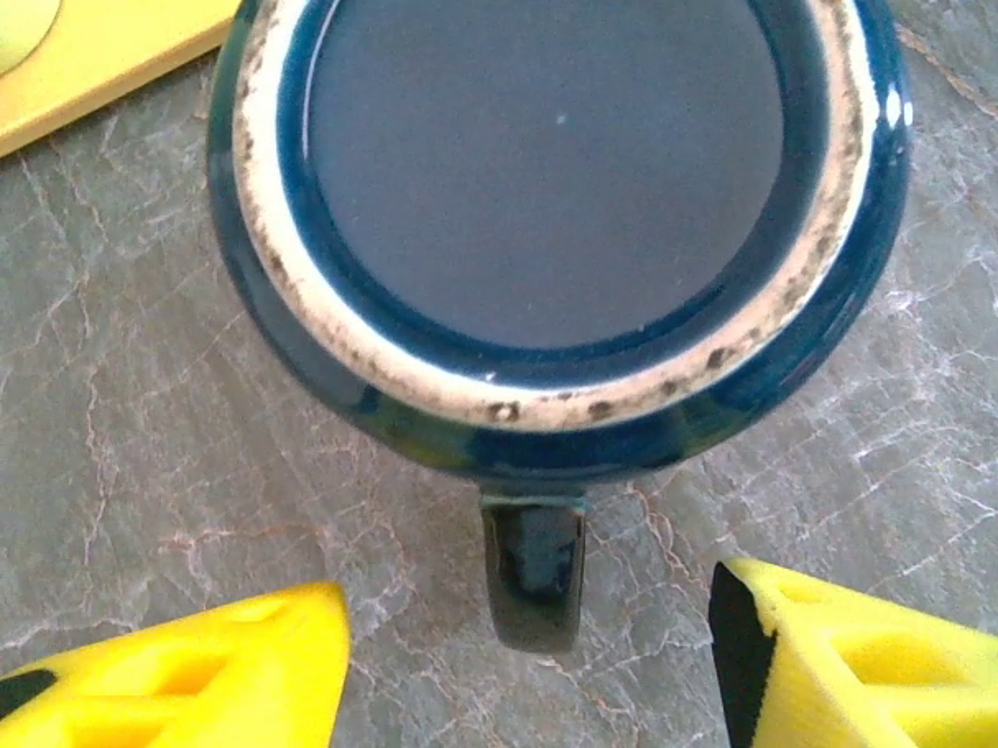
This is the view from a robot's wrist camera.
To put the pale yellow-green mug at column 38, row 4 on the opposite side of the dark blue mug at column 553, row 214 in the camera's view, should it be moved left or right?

Right

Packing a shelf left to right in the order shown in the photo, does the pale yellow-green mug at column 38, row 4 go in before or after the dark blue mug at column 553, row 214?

Before

